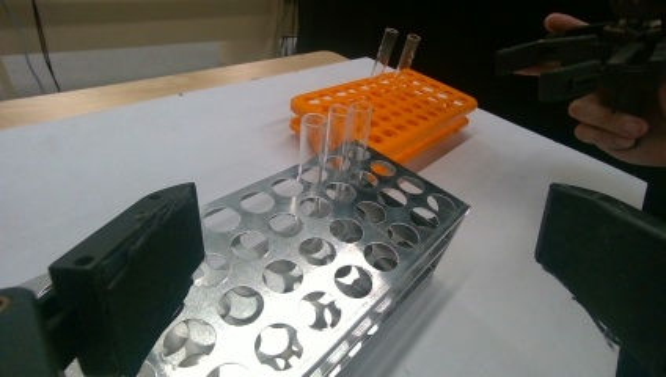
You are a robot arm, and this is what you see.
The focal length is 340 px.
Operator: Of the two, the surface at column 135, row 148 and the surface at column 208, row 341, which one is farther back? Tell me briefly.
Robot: I'd go with the surface at column 135, row 148.
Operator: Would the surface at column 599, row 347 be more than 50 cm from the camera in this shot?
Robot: No.
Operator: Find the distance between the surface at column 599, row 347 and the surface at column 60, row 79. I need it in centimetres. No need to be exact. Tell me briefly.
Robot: About 175 cm apart.
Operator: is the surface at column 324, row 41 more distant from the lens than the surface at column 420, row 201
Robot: Yes.
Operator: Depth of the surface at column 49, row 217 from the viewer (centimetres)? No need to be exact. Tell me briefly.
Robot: Maybe 25 cm.
